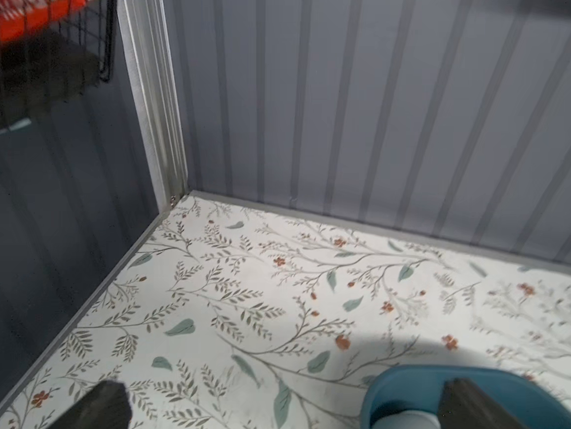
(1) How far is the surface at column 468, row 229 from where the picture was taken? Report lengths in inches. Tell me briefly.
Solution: Its depth is about 19.5 inches.
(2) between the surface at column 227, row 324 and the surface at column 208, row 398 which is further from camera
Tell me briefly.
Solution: The surface at column 227, row 324.
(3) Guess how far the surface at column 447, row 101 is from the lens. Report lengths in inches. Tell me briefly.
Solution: Roughly 15.9 inches from the viewpoint.
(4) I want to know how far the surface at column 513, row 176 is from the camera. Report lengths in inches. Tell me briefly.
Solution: Maybe 17.1 inches.
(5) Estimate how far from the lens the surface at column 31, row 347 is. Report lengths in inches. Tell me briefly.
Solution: The surface at column 31, row 347 sits about 14.2 inches away.
